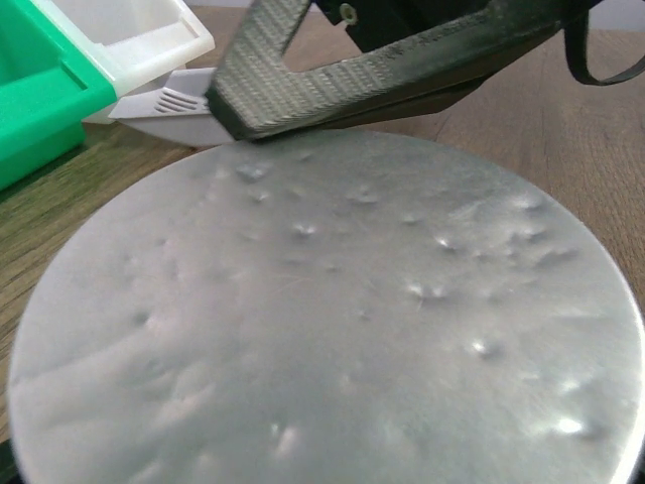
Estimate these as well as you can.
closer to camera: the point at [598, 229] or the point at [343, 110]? The point at [343, 110].
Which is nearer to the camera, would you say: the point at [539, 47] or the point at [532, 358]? The point at [532, 358].
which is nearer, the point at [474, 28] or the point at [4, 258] The point at [474, 28].
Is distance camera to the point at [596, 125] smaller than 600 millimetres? Yes.
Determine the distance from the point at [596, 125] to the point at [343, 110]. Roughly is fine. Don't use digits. Two hundred forty-one millimetres.
